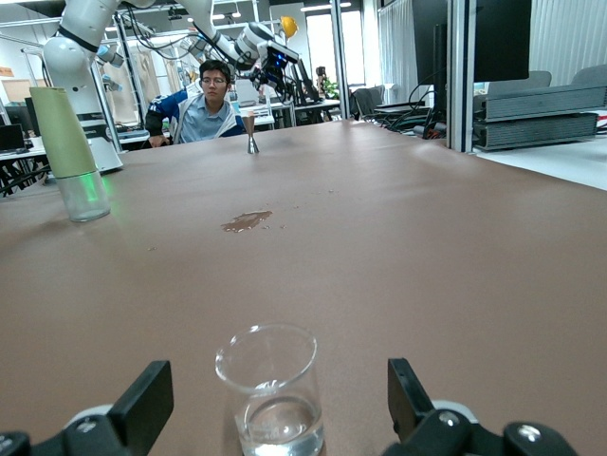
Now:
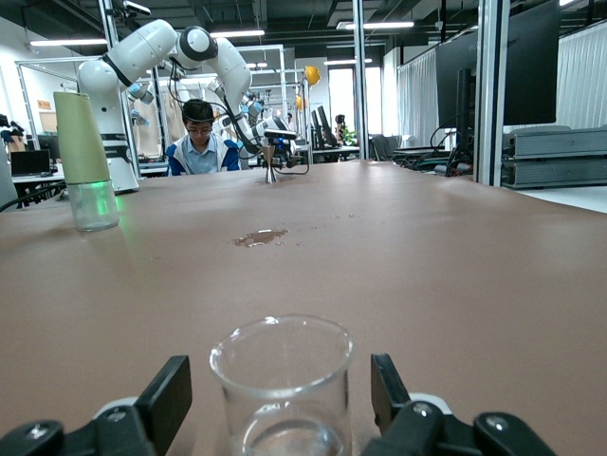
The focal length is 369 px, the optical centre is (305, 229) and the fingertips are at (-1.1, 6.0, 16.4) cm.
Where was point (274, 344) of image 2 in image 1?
[264, 345]
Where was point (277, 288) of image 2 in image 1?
[265, 275]
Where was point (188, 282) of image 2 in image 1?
[185, 274]
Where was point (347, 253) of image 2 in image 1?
[327, 235]
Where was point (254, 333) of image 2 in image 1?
[245, 340]
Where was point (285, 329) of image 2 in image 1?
[268, 334]
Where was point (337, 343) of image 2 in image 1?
[307, 344]
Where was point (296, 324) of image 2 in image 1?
[276, 330]
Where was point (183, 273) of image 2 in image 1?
[180, 264]
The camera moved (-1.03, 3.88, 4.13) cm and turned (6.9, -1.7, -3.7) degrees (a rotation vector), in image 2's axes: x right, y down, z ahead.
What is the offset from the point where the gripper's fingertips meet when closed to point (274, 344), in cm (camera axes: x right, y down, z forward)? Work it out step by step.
In image 1: (264, 345)
Lens distortion: small
With the camera's turn undone = (264, 345) rotated by (-6.9, 1.7, 3.7) degrees = (264, 393)
Parallax in y = 393 − 344 = 49 px
Pixels from centre = 393 − 229 = 164 px
Depth = (focal length × move down − pixels from centre × move ahead) / parallax = (369 × 3.88 − 164 × 4.13) / 49 = (1431.72 − 677.32) / 49 = 754.4 / 49 = 15.4 cm
Right of the camera = (x − centre x) × depth / focal length = (274 − 305) × 15.4 / 369 = -1.3 cm
Down from the camera = (y − centre y) × depth / focal length = (344 − 229) × 15.4 / 369 = 4.8 cm
From the fingertips = (right, down, depth) − fingertips = (-1.3, 4.8, 15.4) − (-1.1, 6.0, 16.4) = (-0.2, -1.2, -1.0) cm
Between the fingers? maybe
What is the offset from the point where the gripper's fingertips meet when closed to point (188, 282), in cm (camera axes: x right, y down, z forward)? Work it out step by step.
In image 1: (185, 274)
Lens distortion: small
With the camera's turn undone = (185, 274) rotated by (-6.9, 1.7, 3.7) degrees = (191, 312)
Parallax in y = 312 − 282 = 30 px
Pixels from centre = 312 − 229 = 83 px
Depth = (focal length × move down − pixels from centre × move ahead) / parallax = (369 × 3.88 − 83 × 4.13) / 30 = (1431.72 − 342.79) / 30 = 1088.93 / 30 = 36.3 cm
Right of the camera = (x − centre x) × depth / focal length = (188 − 305) × 36.3 / 369 = -11.5 cm
Down from the camera = (y − centre y) × depth / focal length = (282 − 229) × 36.3 / 369 = 5.2 cm
From the fingertips = (right, down, depth) − fingertips = (-11.5, 5.2, 36.3) − (-1.1, 6.0, 16.4) = (-10.4, -0.8, 19.9) cm
Between the fingers? no
